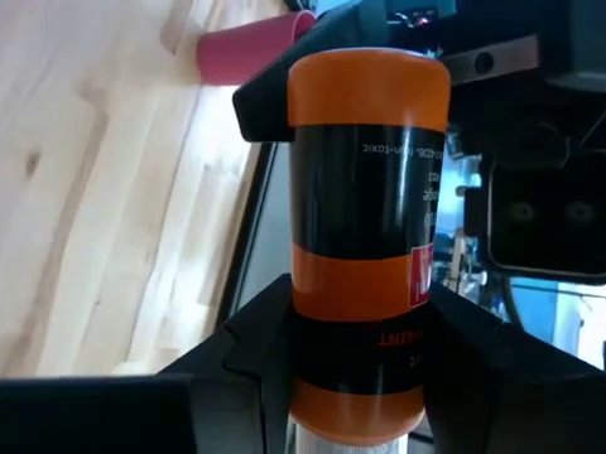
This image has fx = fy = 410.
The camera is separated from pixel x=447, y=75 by 3.1in.
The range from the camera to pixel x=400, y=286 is 3.2in.
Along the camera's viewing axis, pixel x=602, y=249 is 5.5in out.
